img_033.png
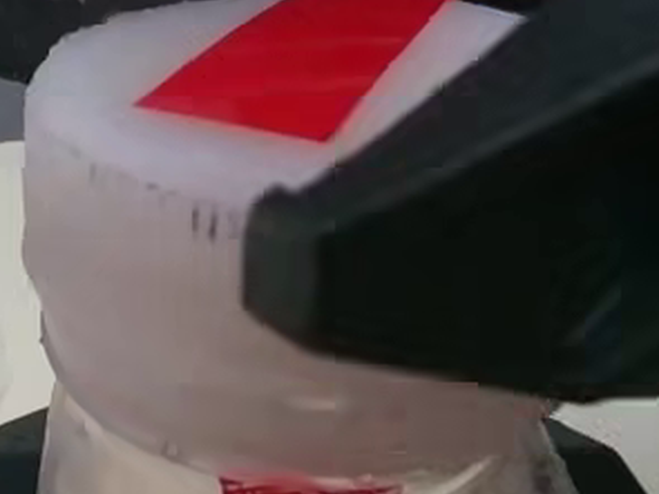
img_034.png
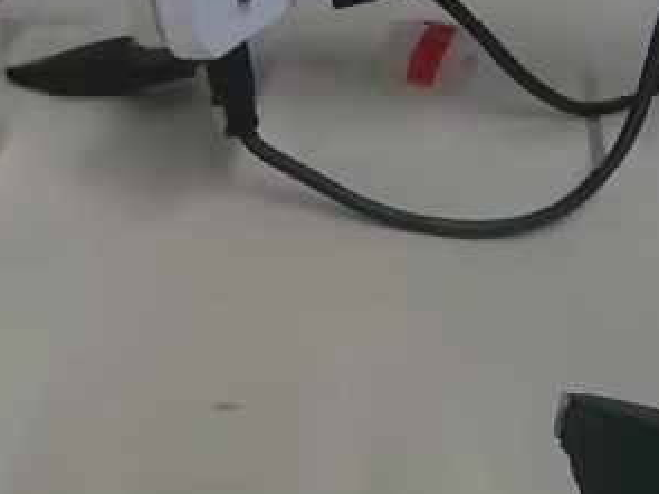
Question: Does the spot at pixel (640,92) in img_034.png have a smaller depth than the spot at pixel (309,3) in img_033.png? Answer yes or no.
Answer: no

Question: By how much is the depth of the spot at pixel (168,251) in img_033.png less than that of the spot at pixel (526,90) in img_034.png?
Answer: 292 millimeters

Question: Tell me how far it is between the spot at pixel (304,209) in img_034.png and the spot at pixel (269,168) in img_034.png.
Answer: approx. 25 millimeters

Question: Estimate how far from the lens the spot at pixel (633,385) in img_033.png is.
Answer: approx. 60 millimeters

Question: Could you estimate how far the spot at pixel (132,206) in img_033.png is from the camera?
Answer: approx. 54 millimeters

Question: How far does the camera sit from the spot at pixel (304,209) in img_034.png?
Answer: approx. 289 millimeters

